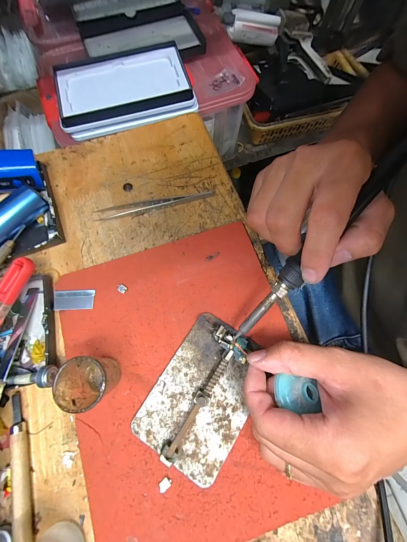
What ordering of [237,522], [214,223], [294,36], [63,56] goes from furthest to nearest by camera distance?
[294,36] → [63,56] → [214,223] → [237,522]

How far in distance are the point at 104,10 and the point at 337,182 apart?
0.515 m

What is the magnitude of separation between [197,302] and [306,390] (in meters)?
0.115

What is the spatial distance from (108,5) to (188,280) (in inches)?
19.43

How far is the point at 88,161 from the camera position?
283 mm

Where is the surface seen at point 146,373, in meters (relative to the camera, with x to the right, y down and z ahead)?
(-0.051, 0.093, 0.212)

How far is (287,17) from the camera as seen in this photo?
1.344 ft

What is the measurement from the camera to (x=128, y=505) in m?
0.183

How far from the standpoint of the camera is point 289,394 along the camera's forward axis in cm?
16.5

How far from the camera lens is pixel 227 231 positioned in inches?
9.97

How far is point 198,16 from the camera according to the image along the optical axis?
1.261ft

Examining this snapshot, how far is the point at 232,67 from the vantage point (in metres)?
0.363

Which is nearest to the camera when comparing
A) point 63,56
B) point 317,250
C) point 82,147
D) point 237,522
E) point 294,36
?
point 317,250

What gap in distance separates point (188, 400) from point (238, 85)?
43.0cm

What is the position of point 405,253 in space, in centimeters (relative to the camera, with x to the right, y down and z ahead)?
(22.2, -1.9, 25.8)

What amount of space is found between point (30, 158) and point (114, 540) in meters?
0.344

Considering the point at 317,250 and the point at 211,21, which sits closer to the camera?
the point at 317,250

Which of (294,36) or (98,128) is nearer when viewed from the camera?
(98,128)

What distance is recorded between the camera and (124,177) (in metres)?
0.277

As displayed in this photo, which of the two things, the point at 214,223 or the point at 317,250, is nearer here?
the point at 317,250

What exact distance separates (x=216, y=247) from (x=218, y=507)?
220mm

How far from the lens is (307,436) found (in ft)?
0.446

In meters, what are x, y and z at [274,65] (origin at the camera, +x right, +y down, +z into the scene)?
(0.139, -0.404, 0.461)
